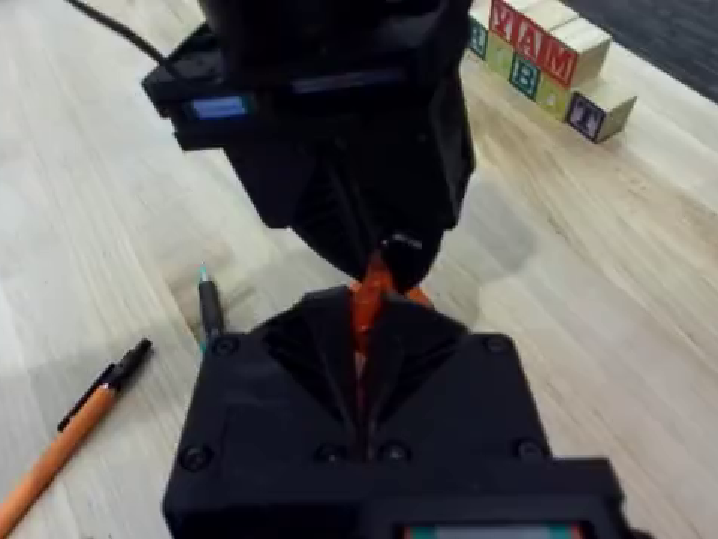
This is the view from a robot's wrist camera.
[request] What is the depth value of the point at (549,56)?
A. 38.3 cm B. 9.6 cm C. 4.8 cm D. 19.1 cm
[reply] A
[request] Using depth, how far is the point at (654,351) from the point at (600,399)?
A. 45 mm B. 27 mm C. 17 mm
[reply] A
